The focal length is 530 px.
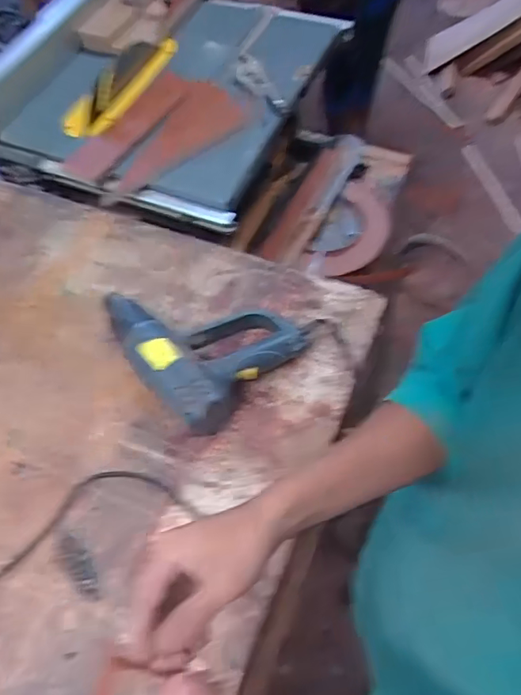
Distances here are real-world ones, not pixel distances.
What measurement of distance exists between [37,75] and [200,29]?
1.160ft

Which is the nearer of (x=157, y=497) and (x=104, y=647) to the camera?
(x=104, y=647)

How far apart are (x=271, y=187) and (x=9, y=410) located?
28.72 inches

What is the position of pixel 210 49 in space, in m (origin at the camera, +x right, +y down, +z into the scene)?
(-0.103, -0.610, 1.083)

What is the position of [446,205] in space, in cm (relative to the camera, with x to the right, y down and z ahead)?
(64.2, -49.1, 182.9)

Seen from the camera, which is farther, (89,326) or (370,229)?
(370,229)

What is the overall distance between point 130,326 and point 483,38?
6.683 ft

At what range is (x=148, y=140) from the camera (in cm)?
91.9

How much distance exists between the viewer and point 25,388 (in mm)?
748

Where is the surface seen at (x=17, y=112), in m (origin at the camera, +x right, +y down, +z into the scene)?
(-0.531, -0.515, 1.158)

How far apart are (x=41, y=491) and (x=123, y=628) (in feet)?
0.659

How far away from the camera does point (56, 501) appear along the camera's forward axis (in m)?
0.669

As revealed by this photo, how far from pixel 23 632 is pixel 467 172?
1.819 metres

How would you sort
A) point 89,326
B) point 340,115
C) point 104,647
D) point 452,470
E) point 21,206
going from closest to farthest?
1. point 452,470
2. point 104,647
3. point 89,326
4. point 21,206
5. point 340,115

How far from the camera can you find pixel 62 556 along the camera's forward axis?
24.82 inches

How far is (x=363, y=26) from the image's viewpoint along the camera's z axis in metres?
1.399

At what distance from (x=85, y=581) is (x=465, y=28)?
2387mm

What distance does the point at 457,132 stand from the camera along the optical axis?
203.4 cm

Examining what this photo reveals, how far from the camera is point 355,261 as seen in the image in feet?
3.788

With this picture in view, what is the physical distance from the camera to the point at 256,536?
0.386 meters

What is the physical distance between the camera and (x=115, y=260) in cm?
85.2

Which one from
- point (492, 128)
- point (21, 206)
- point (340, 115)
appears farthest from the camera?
point (492, 128)

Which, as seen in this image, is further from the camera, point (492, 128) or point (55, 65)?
point (492, 128)
